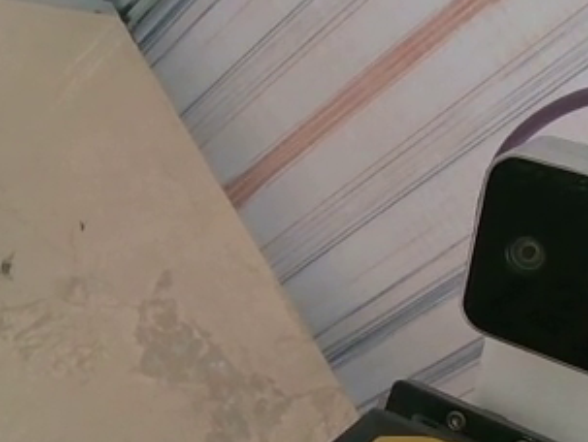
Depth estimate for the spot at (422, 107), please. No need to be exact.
Its depth is about 79 cm.
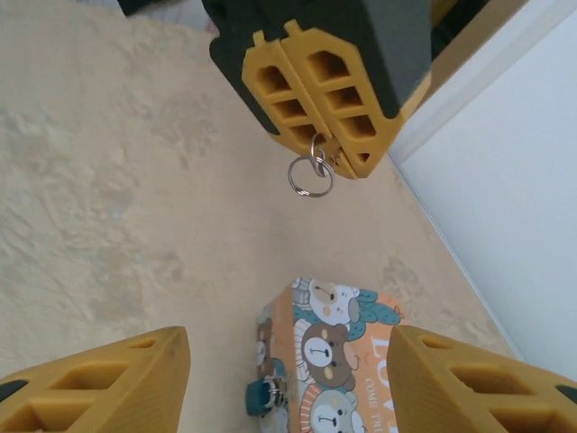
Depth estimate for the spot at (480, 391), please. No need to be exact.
Its depth is about 7 cm.
